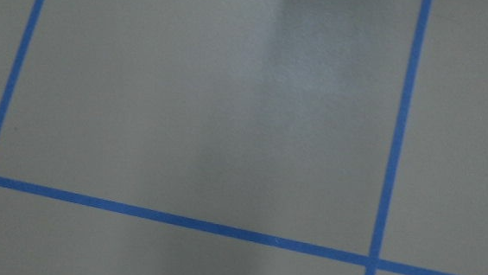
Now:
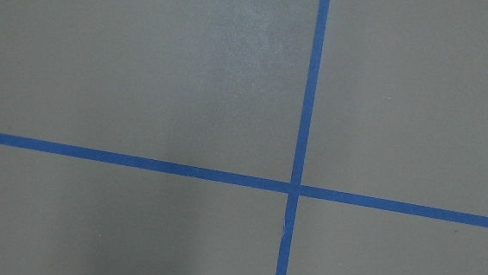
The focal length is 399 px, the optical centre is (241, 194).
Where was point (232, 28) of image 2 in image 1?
[317, 104]
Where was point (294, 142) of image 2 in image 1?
[373, 216]
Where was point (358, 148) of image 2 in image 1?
[438, 224]
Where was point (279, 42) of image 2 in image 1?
[362, 118]
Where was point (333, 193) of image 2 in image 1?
[412, 268]
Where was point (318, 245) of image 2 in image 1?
out of view
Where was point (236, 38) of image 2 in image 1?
[320, 114]
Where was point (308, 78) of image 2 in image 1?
[390, 153]
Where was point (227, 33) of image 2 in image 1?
[312, 109]
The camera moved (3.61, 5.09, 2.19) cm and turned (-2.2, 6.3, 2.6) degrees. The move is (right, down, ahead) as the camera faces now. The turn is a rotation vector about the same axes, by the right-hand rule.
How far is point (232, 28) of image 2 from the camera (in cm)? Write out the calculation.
In image 1: (317, 104)
Lens distortion: small
Without the rotation = (317, 104) rotated by (2.2, -6.3, -2.6) degrees = (268, 87)
Shift in y = 87 - 28 = 59 px
Pixels from centre = 87 - 194 = -107 px
Depth = (focal length * move down - pixels from centre * move ahead) / shift = (399 * 5.09 - (-107) * 2.19) / 59 = (2030.91 - (-234.33)) / 59 = 2265.24 / 59 = 38.4 cm
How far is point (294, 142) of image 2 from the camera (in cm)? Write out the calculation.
In image 1: (373, 216)
Lens distortion: small
Without the rotation = (373, 216) rotated by (2.2, -6.3, -2.6) degrees = (326, 195)
Shift in y = 195 - 142 = 53 px
Pixels from centre = 195 - 194 = 1 px
Depth = (focal length * move down - pixels from centre * move ahead) / shift = (399 * 5.09 - 1 * 2.19) / 53 = (2030.91 - 2.19) / 53 = 2028.72 / 53 = 38.3 cm
